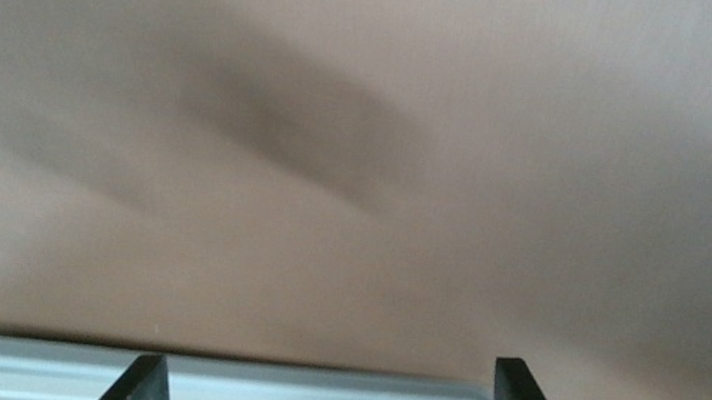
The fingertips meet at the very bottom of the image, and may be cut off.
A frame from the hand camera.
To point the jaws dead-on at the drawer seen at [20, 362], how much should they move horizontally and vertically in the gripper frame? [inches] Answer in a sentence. The in-plane displacement from the gripper axis to the drawer seen at [20, 362] amounts to 5.9 in left and 1.2 in down.
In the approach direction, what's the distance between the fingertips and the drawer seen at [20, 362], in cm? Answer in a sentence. In the pointing direction, the distance still to close between the jaws and the drawer seen at [20, 362] is 8.8 cm.
